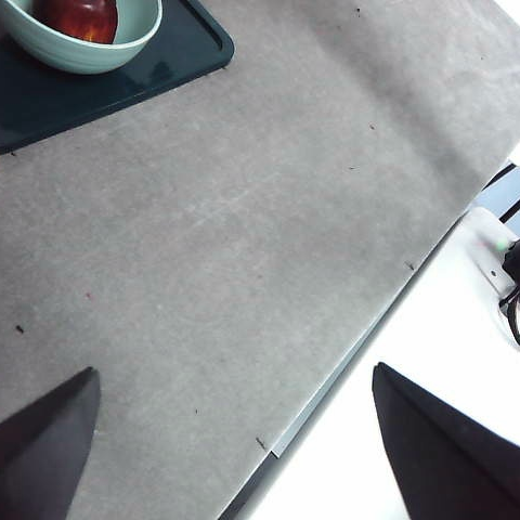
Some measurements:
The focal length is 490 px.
Operator: Please state the horizontal and vertical adjustment that aligns the gripper's axis with the bowl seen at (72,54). Report lengths in centimeters.
Robot: left 11.2 / up 8.4
Operator: What's the camera's distance to the bowl in centimeters? Just the number.
Robot: 33.0
Operator: Please estimate the fingertips' distance from the apple. Report lengths in centimeters. Just the number.
Robot: 30.7
